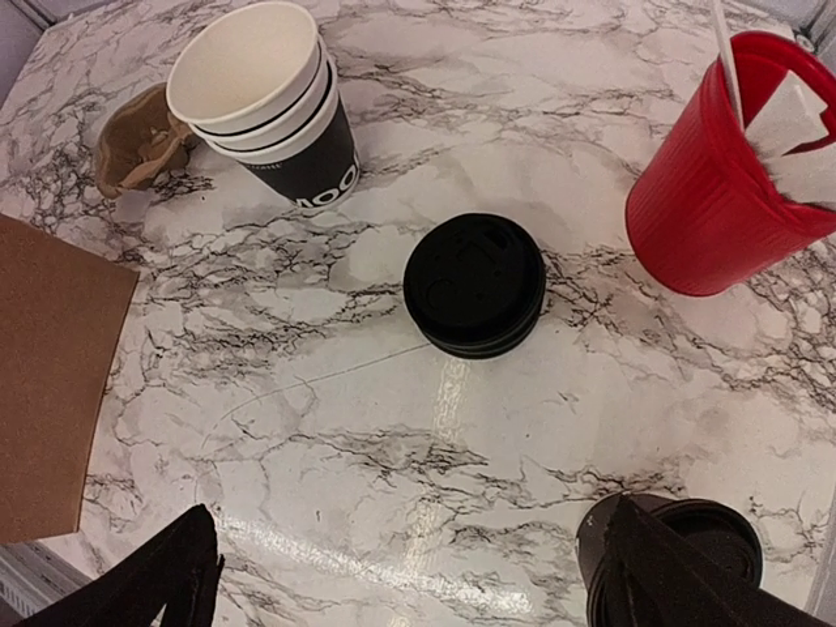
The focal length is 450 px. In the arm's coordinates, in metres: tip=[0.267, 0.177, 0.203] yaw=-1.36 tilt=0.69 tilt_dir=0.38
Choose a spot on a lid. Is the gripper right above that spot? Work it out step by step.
Lid: at (474, 280)
Where the gripper would land: (451, 455)
Error right in the image ≈ 0.018 m
Error up in the image ≈ 0.104 m
Image right, in the arm's axes = (cos(yaw), sin(yaw)) = (cos(-1.36), sin(-1.36)) = (0.209, -0.978)
Image up, in the arm's axes = (-sin(yaw), cos(yaw)) = (0.978, 0.209)
Move = error right × image right + error up × image up = 0.018 × (0.209, -0.978) + 0.104 × (0.978, 0.209) = (0.105, 0.004) m
Target = tip + move = (0.267, 0.177) + (0.105, 0.004) = (0.372, 0.181) m
Distance to move = √(0.105² + 0.004²) = 0.105 m
Lined up (within 0.02 m)? 0.105 ≥ 0.02, so no
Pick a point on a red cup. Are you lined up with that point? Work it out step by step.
Red cup: at (709, 221)
Where the gripper would land: (451, 455)
Error right in the image ≈ 0.144 m
Error up in the image ≈ 0.115 m
Image right, in the arm's axes = (cos(yaw), sin(yaw)) = (cos(-1.36), sin(-1.36)) = (0.209, -0.978)
Image up, in the arm's axes = (-sin(yaw), cos(yaw)) = (0.978, 0.209)
Move = error right × image right + error up × image up = 0.144 × (0.209, -0.978) + 0.115 × (0.978, 0.209) = (0.143, -0.117) m
Target = tip + move = (0.267, 0.177) + (0.143, -0.117) = (0.410, 0.060) m
Distance to move = √(0.143² + (-0.117)²) = 0.185 m
Lined up (within 0.02 m)? 0.185 ≥ 0.02, so no
